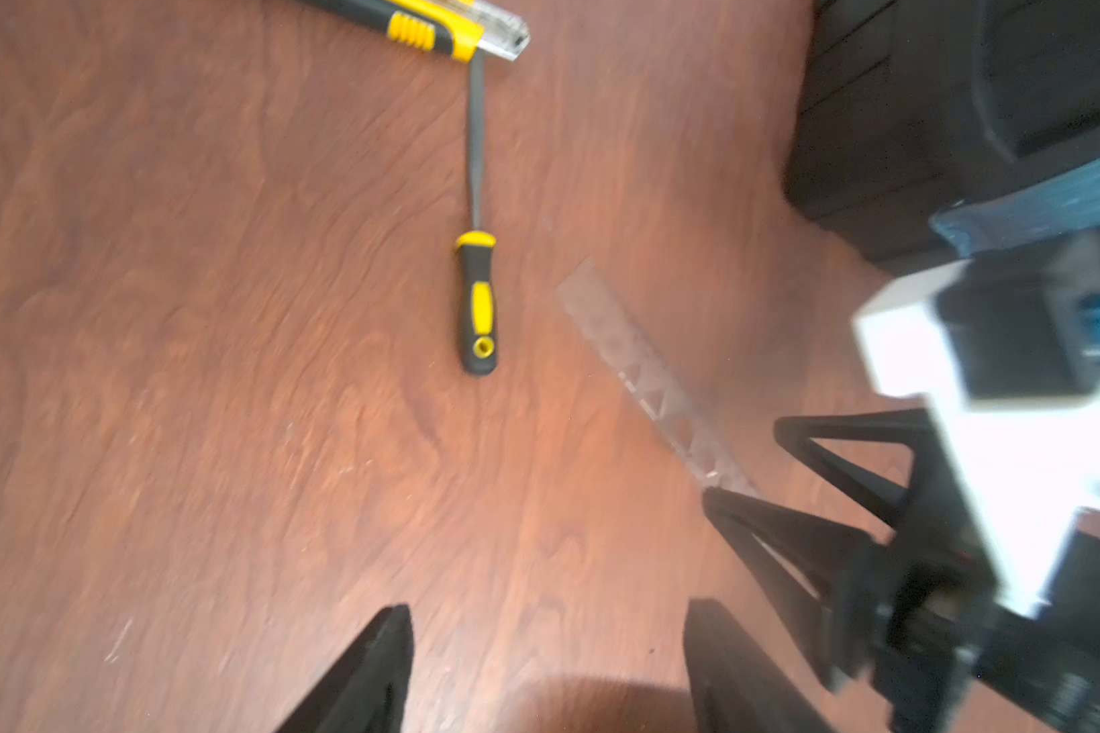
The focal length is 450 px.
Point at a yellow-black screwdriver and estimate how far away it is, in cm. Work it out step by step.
Location: (476, 334)
Endpoints: (472, 57), (478, 375)
Span in pixels = sqrt((478 - 472)^2 + (375 - 57)^2) = 318 px
Real span: about 15.0 cm
Depth = focal length * real span / span in pixels = 450 * 15.0 / 318 = 21.2 cm
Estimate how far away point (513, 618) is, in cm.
22.0
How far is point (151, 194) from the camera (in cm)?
17.0
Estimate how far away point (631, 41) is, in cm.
27.3
